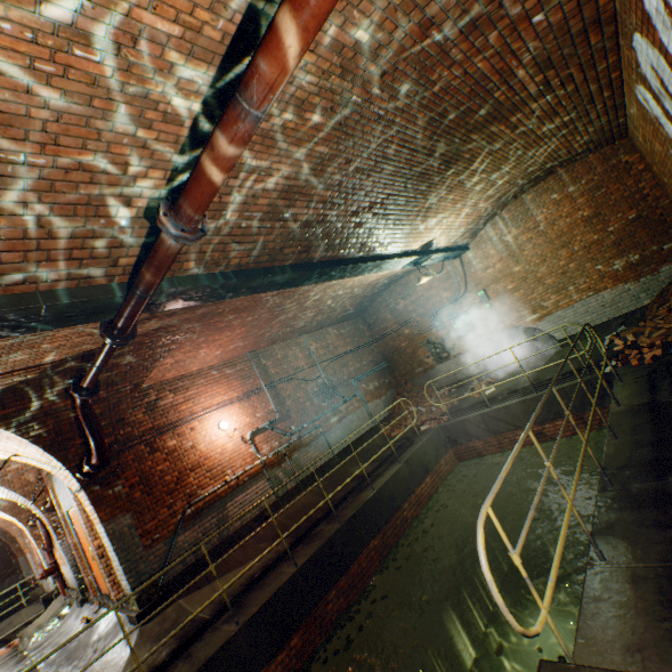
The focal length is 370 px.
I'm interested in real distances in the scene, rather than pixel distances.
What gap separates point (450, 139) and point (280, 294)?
4159mm

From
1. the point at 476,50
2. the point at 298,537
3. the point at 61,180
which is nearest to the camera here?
the point at 61,180

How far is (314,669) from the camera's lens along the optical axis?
5821mm

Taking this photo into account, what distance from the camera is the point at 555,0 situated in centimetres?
320

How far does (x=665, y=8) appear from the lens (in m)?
2.53

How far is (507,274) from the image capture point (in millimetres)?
10901

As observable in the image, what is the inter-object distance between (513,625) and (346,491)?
7.07 meters

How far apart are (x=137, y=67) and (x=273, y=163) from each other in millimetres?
1549

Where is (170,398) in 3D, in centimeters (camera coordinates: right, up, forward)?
(-383, -145, 844)

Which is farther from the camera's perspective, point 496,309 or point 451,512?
point 496,309

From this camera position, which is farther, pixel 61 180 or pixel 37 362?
pixel 37 362

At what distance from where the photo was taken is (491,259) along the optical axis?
36.4ft

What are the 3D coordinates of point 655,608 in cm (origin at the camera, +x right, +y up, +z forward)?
(231, -197, 260)

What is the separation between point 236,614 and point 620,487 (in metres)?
5.78

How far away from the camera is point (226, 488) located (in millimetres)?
8370

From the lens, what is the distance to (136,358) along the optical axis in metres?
6.74

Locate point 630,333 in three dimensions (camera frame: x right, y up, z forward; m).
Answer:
(7.13, 0.05, 8.81)

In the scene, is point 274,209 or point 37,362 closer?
point 274,209

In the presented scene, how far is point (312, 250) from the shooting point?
5.66 metres

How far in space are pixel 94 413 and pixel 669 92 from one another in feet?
27.3

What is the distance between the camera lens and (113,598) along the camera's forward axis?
25.9 ft

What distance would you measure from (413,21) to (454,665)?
421 inches

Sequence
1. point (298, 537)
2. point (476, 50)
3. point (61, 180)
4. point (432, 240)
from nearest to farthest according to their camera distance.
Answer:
1. point (61, 180)
2. point (476, 50)
3. point (298, 537)
4. point (432, 240)
